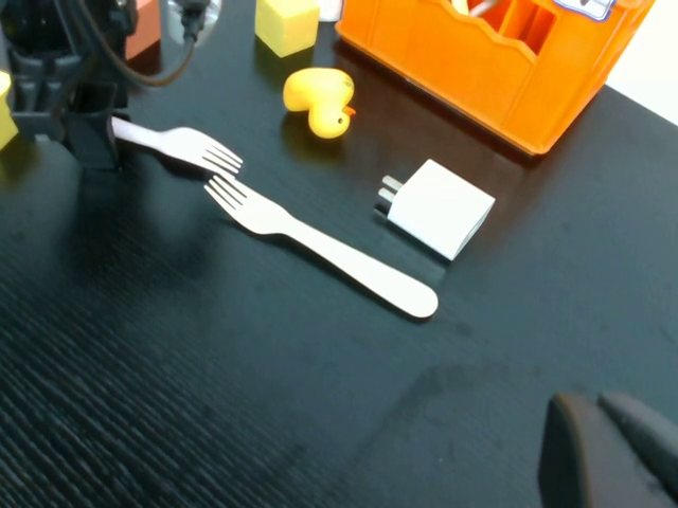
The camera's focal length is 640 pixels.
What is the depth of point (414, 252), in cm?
41.9
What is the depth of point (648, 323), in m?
0.421
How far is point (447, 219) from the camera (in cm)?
40.8
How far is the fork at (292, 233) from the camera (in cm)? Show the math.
Actual size ≈ 16.8 cm
Edges: (205, 184), (434, 312)
Apparent size = √((434 − 205)² + (312 − 184)²) = 262 px
Depth = focal length × actual size ÷ apparent size = 640 × 16.8 ÷ 262 = 41.0 cm
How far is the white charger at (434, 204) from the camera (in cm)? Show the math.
Actual size ≈ 6.8 cm
Edges: (389, 175), (475, 231)
Apparent size = √((475 − 389)² + (231 − 175)²) = 103 px
Depth = focal length × actual size ÷ apparent size = 640 × 6.8 ÷ 103 = 42.3 cm
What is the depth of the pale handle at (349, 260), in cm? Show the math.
Actual size ≈ 10.5 cm
Edges: (289, 226), (435, 309)
Apparent size = √((435 − 289)² + (309 − 226)²) = 168 px
Depth = focal length × actual size ÷ apparent size = 640 × 10.5 ÷ 168 = 40.0 cm
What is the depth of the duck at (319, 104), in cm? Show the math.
Actual size ≈ 4.6 cm
Edges: (319, 68), (319, 137)
Apparent size = 137 − 68 = 69 px
Depth = focal length × actual size ÷ apparent size = 640 × 4.6 ÷ 69 = 42.7 cm
